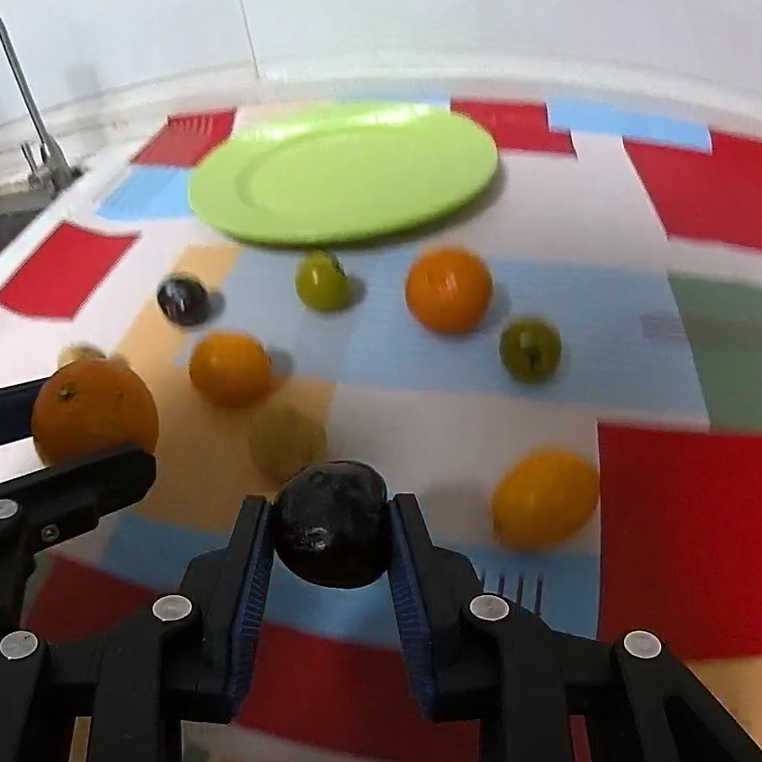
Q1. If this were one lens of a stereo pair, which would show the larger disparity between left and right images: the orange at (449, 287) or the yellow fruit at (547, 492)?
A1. the yellow fruit

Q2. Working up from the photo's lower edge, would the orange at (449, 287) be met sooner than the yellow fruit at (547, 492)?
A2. no

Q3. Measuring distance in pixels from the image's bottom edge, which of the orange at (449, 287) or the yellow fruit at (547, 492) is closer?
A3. the yellow fruit

